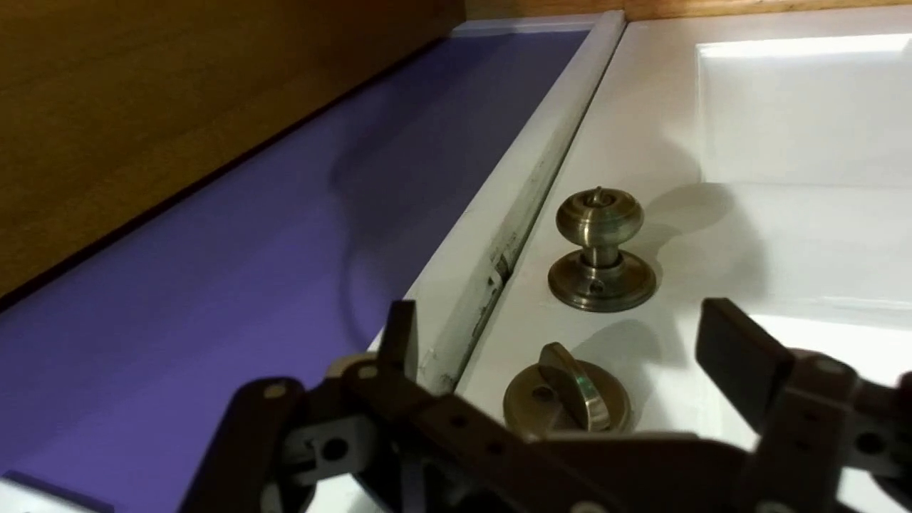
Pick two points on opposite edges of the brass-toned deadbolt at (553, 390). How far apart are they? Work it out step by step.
Actual size ≈ 5.9 cm
Edge pixels: (505, 395), (620, 384)
Apparent size = √((620 - 505)² + (395 - 384)²) = 116 px
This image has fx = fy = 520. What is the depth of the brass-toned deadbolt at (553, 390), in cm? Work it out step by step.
Depth = focal length × actual size / apparent size = 520 × 5.9 / 116 = 26.4 cm
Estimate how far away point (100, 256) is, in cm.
46.9
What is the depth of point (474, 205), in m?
0.43
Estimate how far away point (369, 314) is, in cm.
35.7
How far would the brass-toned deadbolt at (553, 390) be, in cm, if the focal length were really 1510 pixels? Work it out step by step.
Depth = focal length × actual size / apparent size = 1510 × 5.9 / 116 = 76.8 cm
